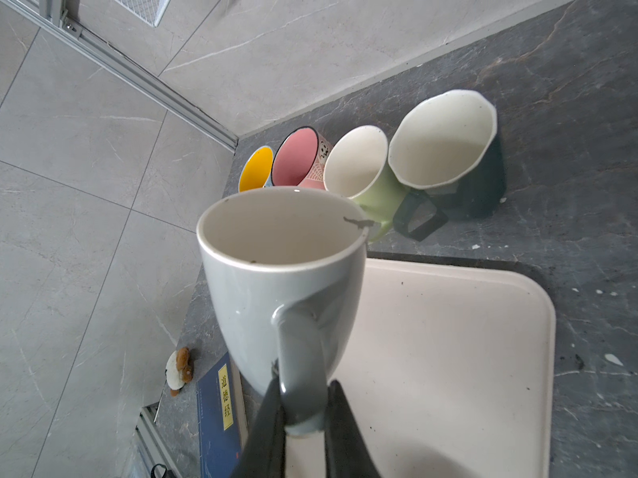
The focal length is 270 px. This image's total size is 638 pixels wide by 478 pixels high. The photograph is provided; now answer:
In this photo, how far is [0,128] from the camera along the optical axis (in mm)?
484

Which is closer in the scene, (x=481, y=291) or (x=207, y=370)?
(x=481, y=291)

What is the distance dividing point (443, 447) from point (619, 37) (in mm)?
397

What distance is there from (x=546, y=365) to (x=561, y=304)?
50mm

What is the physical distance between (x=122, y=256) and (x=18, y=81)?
1.204 feet

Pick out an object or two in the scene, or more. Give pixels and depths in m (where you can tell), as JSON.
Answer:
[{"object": "grey mug", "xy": [280, 265]}, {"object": "dark green mug", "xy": [472, 174], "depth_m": 0.209}]

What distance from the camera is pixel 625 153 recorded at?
23.8cm

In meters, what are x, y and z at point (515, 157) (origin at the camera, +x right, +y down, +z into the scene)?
(0.207, -0.081, 0.291)

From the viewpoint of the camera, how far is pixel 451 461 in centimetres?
24.7

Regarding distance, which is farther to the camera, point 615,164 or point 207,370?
point 207,370

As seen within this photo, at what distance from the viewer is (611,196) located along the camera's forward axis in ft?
0.772

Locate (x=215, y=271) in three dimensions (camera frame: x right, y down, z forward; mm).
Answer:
(-40, 12, 102)

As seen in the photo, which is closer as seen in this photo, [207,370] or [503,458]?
[503,458]

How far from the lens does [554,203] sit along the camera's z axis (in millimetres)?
258

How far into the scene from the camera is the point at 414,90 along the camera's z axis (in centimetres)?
40.4

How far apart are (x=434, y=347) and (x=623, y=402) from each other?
0.425 feet

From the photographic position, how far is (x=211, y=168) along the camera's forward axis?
77.6 cm

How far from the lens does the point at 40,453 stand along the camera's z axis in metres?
0.531
